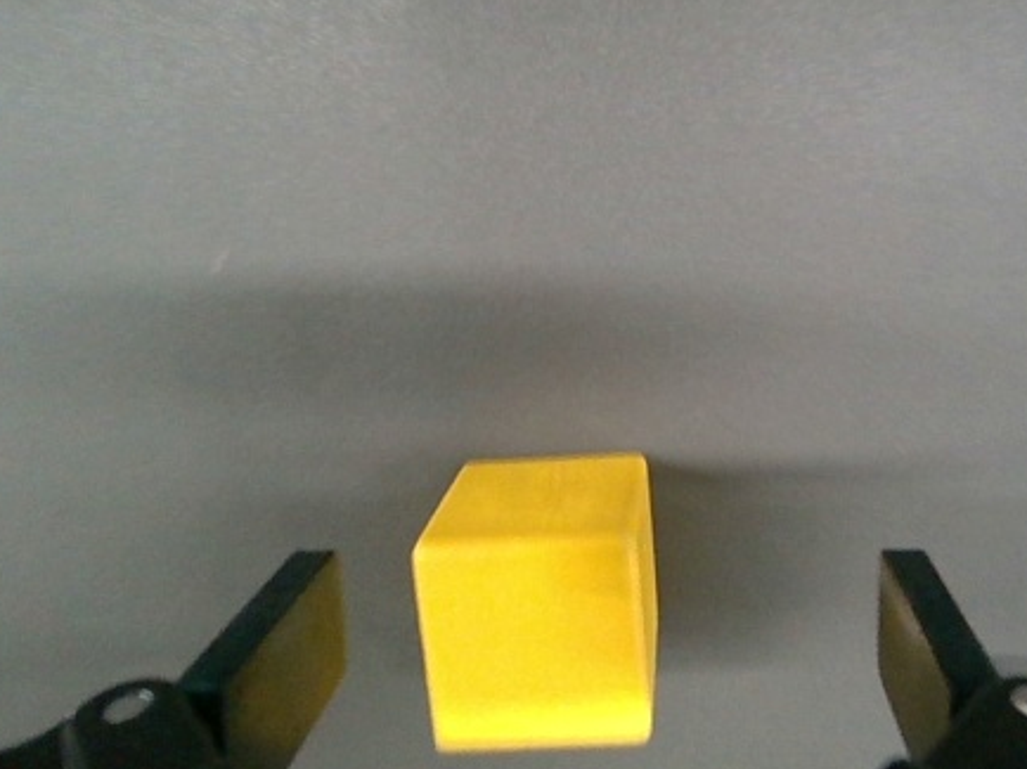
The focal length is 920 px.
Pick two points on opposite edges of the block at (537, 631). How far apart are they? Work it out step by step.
True span ~ 6.6 cm
Edges: (528, 460), (544, 748)
Span in pixels = sqrt((544 - 528)**2 + (748 - 460)**2) = 288 px
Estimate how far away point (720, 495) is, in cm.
24.1
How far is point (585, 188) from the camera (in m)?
0.231
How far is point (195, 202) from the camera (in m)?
0.233
